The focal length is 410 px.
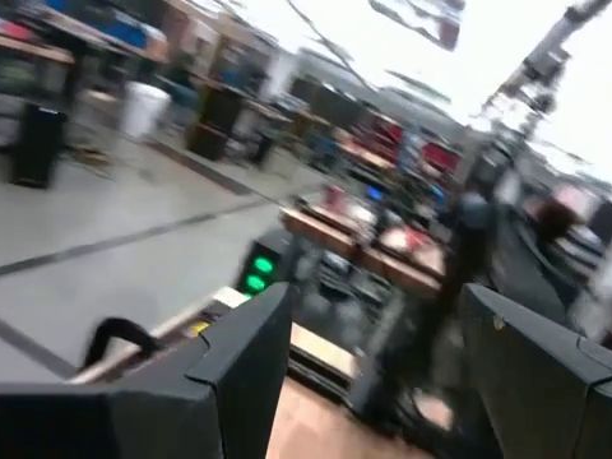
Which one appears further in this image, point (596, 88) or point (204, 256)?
point (596, 88)

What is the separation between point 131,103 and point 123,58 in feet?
1.641

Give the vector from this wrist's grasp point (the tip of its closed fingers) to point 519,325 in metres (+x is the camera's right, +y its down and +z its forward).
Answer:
(0.021, -0.001, -0.032)

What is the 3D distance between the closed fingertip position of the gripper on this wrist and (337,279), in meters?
2.904

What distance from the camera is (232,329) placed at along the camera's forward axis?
0.077m

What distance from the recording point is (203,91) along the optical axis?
5.484m

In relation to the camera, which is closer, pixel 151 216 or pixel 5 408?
pixel 5 408

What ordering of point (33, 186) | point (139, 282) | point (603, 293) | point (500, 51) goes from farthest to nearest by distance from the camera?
1. point (500, 51)
2. point (603, 293)
3. point (33, 186)
4. point (139, 282)

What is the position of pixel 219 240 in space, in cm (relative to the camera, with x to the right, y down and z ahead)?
(-72.3, 9.2, 360.4)

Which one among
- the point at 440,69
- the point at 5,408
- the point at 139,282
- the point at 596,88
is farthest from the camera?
the point at 440,69

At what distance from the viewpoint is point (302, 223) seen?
5.969ft

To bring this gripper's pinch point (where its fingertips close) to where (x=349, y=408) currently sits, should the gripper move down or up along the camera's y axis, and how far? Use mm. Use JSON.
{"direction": "down", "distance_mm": 293}

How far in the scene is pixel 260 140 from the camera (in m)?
5.856

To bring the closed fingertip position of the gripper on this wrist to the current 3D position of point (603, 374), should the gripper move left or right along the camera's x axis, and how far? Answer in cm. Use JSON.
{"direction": "right", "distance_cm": 2.5}

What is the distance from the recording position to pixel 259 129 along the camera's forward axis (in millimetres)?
5793

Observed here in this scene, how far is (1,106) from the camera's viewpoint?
11.515 feet

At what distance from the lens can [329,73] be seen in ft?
17.826

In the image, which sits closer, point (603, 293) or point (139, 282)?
point (139, 282)

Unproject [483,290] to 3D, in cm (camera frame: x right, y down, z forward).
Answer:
(4.3, 1.4, 9.5)

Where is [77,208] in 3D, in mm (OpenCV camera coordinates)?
(-1636, -151, 3113)

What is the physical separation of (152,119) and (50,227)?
9.056 feet

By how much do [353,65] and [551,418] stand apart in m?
5.723

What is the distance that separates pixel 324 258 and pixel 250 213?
1.706 m

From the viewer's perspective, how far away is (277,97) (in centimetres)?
558.9

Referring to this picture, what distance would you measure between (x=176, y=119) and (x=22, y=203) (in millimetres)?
3063

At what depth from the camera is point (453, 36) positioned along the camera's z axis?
4834 millimetres

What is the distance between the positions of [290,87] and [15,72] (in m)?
3.026
